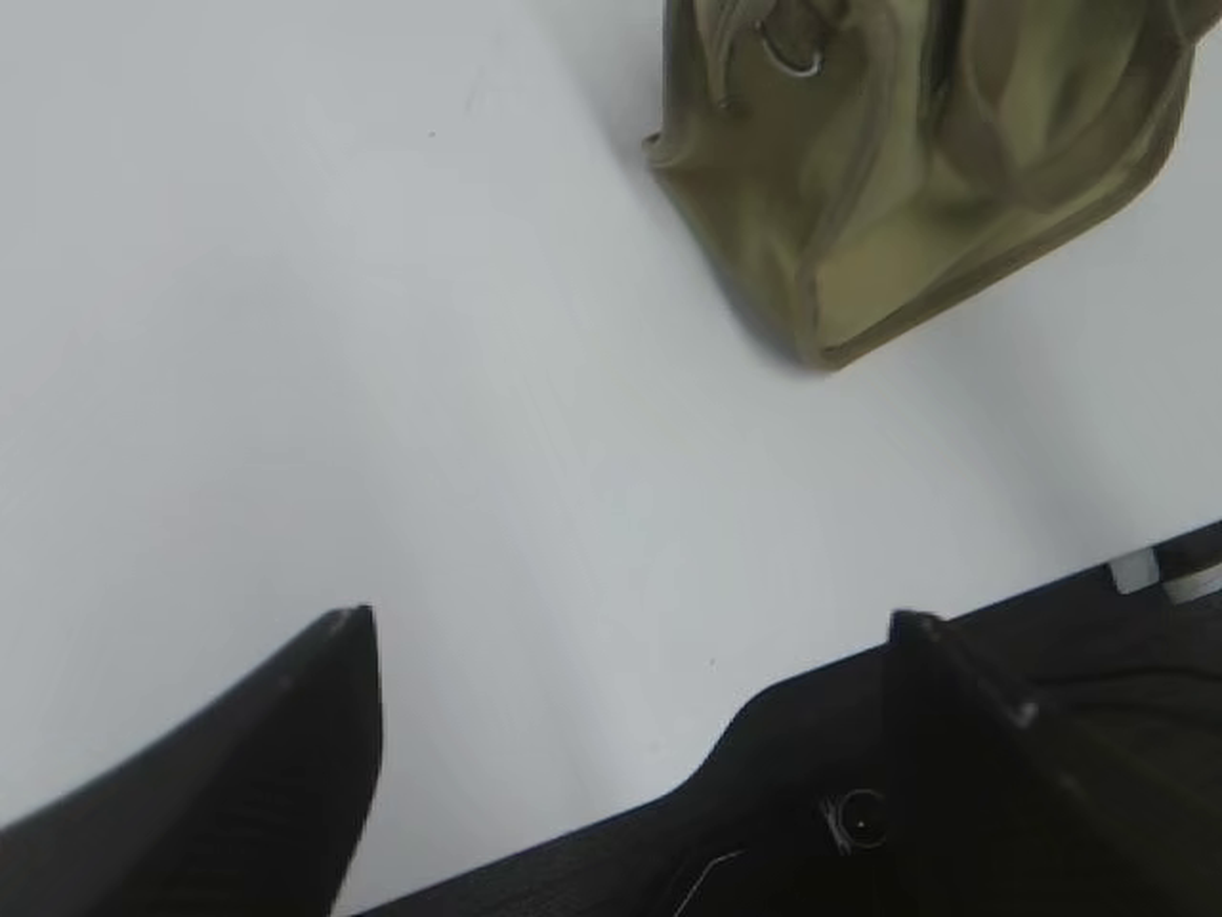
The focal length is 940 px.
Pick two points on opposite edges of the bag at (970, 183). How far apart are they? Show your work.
Physical span ~ 22.1 cm
Edge pixels: (665, 183), (1146, 183)
Span in pixels = 1146 - 665 = 481 px
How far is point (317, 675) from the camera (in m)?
0.098
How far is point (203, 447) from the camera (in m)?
0.390
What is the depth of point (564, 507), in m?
0.390
